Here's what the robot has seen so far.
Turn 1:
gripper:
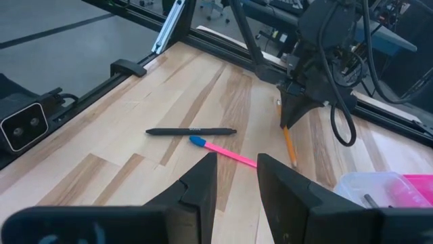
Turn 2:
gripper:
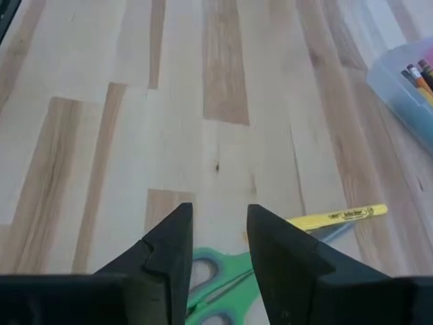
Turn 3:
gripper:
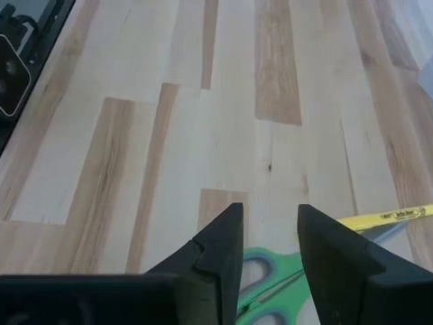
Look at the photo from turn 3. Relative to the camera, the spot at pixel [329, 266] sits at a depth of 2.9 inches.
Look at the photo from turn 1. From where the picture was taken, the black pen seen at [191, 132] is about 13.2 inches away.
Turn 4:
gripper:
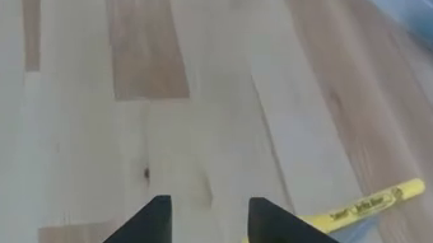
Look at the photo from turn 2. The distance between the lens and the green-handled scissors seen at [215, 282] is 7.7 inches.
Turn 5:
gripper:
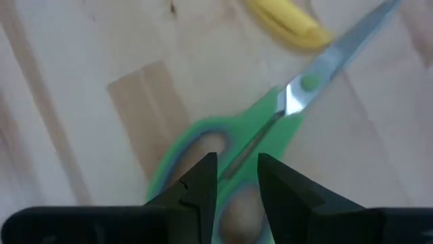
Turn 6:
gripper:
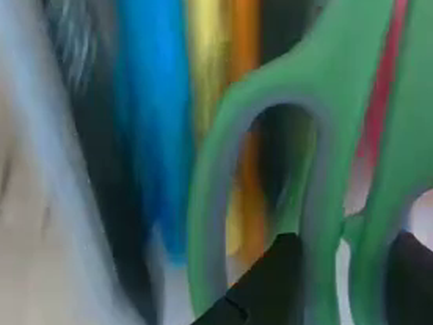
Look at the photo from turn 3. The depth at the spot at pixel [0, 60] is 8.1 inches.
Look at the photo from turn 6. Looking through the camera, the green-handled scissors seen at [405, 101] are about 3.7 inches away.
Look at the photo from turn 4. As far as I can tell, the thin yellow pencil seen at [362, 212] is 9.1 inches from the camera.
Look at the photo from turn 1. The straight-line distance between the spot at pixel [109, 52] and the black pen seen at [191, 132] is 81.7 inches.
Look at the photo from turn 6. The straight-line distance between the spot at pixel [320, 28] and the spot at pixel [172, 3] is 1.4 inches.
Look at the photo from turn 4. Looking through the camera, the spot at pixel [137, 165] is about 8.7 inches away.
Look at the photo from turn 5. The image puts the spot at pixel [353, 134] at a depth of 5.1 inches.
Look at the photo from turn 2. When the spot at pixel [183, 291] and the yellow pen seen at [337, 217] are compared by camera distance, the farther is the yellow pen seen at [337, 217].
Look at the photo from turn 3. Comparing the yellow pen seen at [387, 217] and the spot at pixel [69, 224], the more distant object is the yellow pen seen at [387, 217].
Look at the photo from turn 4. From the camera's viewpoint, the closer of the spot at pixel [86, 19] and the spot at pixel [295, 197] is the spot at pixel [295, 197].
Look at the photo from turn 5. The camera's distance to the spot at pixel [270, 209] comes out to 3.4 inches.
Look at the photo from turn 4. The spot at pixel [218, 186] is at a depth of 8.9 inches.
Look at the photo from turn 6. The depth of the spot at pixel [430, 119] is 3.7 inches.
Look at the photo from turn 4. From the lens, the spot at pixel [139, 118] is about 9.4 inches away.
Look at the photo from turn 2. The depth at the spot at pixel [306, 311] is 2.5 inches.
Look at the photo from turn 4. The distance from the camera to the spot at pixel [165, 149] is 9.1 inches.
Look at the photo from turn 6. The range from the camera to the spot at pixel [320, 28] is 3.8 inches.
